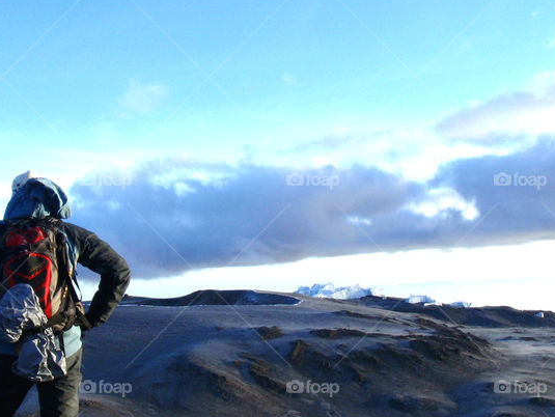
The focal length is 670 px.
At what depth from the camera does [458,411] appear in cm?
1110

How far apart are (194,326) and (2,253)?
10.3 meters

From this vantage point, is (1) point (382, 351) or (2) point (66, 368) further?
(1) point (382, 351)

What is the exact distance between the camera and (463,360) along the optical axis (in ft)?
46.0

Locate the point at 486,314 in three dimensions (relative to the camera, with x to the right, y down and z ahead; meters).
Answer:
(8.39, 4.30, 26.50)

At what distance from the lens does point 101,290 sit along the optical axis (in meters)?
4.14

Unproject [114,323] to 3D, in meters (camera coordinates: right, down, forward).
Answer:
(-3.32, 2.36, 13.62)

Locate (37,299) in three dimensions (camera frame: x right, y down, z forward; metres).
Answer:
(-1.29, 0.50, 3.62)

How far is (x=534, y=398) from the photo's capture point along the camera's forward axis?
11286 millimetres

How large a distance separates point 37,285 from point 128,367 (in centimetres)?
775

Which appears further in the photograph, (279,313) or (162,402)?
(279,313)

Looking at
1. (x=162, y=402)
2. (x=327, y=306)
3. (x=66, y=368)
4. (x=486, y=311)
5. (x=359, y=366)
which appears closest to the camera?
(x=66, y=368)

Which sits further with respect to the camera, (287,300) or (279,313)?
(287,300)

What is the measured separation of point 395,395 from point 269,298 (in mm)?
10212

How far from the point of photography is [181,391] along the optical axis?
32.9 ft

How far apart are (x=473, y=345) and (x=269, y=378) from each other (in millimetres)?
6262

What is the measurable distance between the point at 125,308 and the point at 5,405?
1175 centimetres

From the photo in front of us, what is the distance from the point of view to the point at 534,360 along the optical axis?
1546 cm

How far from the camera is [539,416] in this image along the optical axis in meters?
10.3

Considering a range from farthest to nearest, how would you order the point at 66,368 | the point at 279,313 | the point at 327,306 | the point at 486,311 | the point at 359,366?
the point at 486,311
the point at 327,306
the point at 279,313
the point at 359,366
the point at 66,368

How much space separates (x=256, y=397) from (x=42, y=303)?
719cm

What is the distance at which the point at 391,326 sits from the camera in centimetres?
1629

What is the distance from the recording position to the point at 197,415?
9.37m
